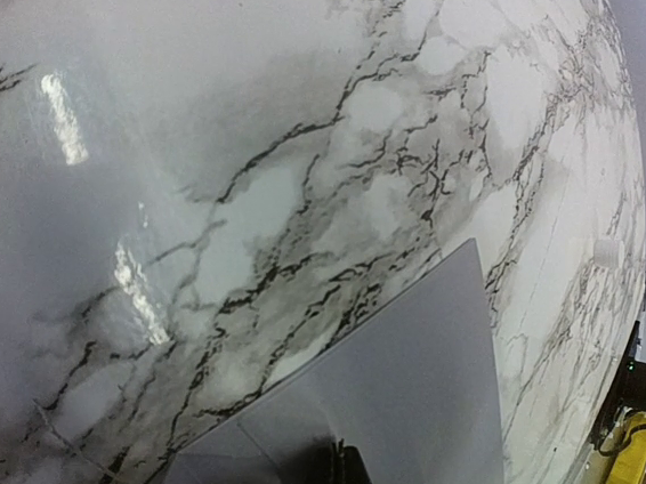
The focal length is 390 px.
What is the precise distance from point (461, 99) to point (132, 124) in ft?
0.337

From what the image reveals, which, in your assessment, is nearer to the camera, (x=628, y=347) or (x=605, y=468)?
(x=628, y=347)

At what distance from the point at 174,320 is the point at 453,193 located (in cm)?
9.1

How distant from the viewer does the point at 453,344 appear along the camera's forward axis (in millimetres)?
123

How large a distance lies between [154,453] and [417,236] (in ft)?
0.287

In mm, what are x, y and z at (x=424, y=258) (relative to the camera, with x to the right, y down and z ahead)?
(30, 5, 111)

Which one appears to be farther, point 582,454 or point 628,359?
point 628,359

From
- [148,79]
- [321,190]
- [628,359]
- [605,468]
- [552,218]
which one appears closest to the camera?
[148,79]

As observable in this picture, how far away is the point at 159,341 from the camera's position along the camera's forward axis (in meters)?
0.068

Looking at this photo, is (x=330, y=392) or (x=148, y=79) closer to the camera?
(x=148, y=79)

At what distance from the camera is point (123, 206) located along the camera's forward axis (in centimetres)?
6.3

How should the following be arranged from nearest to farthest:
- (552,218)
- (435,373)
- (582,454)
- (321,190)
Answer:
(321,190)
(435,373)
(552,218)
(582,454)

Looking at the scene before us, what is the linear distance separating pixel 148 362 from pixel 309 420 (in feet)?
0.143

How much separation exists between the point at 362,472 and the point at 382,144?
8.0cm

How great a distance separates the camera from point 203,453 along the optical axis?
73 mm

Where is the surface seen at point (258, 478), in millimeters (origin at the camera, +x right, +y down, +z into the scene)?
(-16, 58, 81)

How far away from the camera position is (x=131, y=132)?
0.063 metres

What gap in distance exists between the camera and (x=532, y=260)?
157 mm

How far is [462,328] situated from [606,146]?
24.1 cm

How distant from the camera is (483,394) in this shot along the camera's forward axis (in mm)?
140

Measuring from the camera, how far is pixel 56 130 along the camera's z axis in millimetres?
55

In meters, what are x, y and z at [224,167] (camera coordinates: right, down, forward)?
(-0.020, -0.015, 0.074)

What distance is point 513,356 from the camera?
6.05 inches
